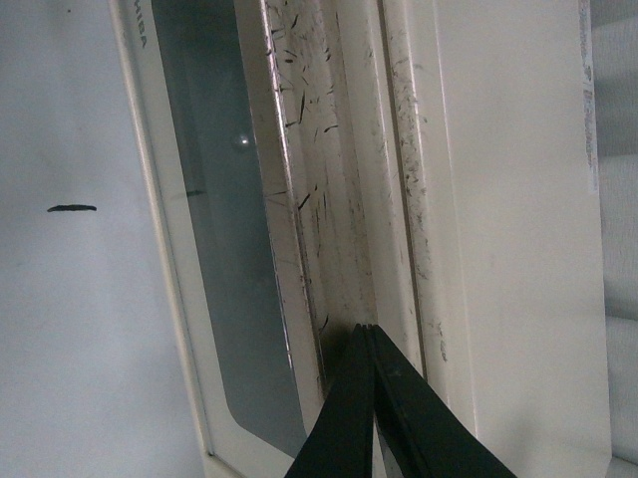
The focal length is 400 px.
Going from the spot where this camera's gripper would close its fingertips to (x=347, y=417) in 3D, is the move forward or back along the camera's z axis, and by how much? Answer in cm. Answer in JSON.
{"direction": "back", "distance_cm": 3.2}

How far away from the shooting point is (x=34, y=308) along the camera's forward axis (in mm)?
214

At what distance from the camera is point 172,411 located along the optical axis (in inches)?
10.43

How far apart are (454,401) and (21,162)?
0.783 ft

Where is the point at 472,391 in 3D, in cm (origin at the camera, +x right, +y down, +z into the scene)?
(4.4, 4.3, 11.4)

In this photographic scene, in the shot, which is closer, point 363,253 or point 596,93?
point 363,253

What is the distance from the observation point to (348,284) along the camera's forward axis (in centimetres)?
10.1

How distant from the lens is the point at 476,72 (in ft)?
0.378

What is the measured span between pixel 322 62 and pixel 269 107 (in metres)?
0.019

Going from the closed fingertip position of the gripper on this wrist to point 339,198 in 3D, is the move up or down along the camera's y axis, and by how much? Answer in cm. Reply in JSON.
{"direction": "up", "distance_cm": 3.4}

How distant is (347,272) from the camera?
0.101 metres

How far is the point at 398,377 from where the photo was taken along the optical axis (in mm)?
77

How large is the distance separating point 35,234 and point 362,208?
7.88 inches

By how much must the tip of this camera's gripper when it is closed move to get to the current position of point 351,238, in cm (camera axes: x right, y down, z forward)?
(0.0, -2.4, 0.1)

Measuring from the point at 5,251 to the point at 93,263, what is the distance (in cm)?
4.2

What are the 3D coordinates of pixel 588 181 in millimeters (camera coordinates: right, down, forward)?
(151, -35, 220)

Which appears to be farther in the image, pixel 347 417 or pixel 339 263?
pixel 339 263

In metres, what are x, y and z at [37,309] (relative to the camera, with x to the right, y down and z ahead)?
(-0.154, 0.036, 0.215)

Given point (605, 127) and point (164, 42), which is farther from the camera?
point (605, 127)

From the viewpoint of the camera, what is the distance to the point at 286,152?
89 millimetres

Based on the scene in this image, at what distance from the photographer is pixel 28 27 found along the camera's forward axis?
212 millimetres

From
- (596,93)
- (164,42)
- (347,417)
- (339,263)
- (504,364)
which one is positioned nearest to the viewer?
(347,417)

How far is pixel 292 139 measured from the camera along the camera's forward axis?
0.089 metres

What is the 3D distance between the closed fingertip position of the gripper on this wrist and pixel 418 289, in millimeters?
21

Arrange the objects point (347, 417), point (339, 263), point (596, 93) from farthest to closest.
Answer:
point (596, 93)
point (339, 263)
point (347, 417)

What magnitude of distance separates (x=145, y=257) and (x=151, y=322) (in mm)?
42

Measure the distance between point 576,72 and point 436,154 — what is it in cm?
15.9
